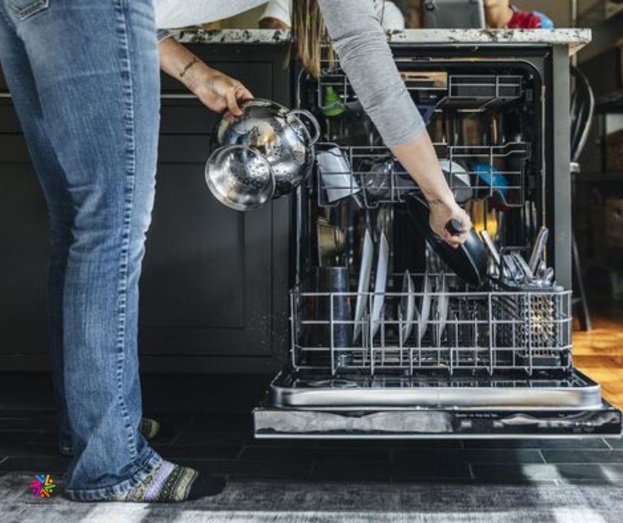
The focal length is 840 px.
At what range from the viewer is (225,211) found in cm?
200

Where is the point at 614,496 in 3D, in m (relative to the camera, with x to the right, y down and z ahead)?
(0.47, 0.36, 1.31)

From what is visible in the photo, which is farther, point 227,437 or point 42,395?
point 42,395

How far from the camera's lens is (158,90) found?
49.3 inches

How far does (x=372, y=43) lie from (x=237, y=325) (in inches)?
37.7

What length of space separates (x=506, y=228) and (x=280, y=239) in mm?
533

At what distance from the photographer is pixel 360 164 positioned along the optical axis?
175cm

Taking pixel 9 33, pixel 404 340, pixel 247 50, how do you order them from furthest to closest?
pixel 247 50
pixel 404 340
pixel 9 33

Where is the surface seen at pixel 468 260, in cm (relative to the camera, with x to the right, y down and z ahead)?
(30, 0, 159)

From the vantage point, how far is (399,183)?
5.31 feet

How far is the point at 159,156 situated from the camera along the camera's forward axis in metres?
1.99

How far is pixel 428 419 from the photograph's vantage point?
4.25 feet

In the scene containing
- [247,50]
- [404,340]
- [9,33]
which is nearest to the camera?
[9,33]

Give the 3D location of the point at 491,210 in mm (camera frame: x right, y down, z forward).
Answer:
(447, -127, 2096)

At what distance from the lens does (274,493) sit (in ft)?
4.39

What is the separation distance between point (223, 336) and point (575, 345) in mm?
1476

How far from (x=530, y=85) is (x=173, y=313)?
97 cm

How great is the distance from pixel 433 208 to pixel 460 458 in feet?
1.61

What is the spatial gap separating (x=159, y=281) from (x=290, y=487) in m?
0.80

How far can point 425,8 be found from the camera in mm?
2279

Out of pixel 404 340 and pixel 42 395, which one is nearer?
pixel 404 340

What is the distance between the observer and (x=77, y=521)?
1.21 meters

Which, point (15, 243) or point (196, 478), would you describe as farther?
point (15, 243)
